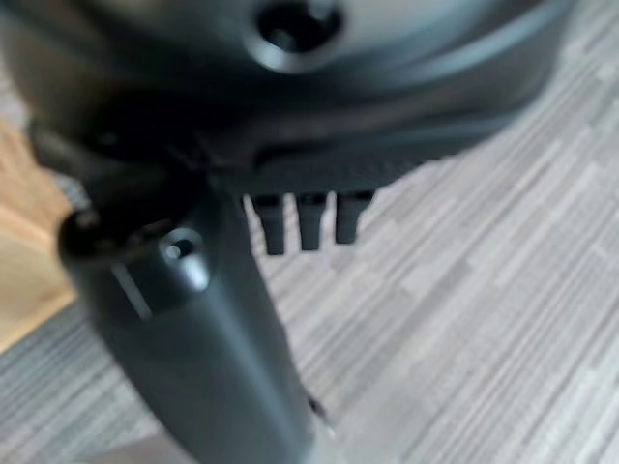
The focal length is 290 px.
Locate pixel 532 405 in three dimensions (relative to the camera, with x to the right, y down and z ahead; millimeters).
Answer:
(385, 281, 499)

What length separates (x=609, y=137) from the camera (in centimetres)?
67.9

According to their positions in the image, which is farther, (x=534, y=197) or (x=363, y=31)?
(x=534, y=197)

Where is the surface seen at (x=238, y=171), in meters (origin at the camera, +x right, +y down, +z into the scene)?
(-0.016, -0.016, 0.065)

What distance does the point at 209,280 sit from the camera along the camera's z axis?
6.4 centimetres

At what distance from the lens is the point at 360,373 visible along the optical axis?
1.717 feet

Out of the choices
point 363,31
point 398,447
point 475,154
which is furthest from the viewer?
point 475,154

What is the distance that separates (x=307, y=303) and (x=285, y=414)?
489 mm

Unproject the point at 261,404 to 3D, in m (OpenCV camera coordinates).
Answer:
(-0.013, 0.046, 0.082)

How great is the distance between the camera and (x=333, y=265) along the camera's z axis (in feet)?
1.966

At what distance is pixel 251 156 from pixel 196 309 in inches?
1.38

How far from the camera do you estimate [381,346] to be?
1.768 feet

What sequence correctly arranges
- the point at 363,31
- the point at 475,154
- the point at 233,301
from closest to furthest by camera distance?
the point at 363,31
the point at 233,301
the point at 475,154

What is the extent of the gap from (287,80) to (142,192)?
4.1 centimetres

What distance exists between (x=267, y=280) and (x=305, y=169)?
0.543 meters

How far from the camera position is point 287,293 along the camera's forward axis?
58.2 centimetres

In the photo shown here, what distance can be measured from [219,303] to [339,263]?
541mm

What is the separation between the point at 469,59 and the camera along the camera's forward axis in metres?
0.046

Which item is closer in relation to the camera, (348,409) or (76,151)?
(76,151)

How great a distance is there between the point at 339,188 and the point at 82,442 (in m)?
0.688

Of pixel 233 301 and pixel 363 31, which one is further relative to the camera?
pixel 233 301

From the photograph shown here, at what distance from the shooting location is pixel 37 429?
0.505 metres

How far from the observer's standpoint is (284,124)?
0.055 m
